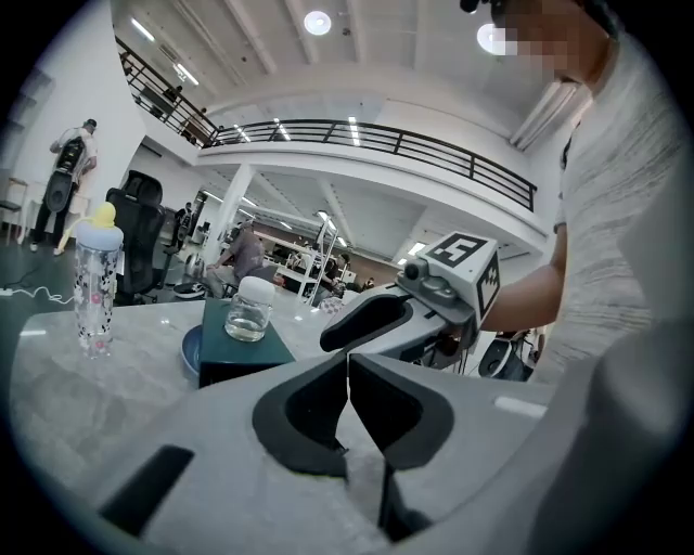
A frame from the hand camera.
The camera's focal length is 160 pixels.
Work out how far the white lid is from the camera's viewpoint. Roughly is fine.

Along the camera's viewing axis, the white lid is 10 inches out.

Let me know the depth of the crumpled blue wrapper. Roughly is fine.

This image doesn't seem to have a crumpled blue wrapper in it.

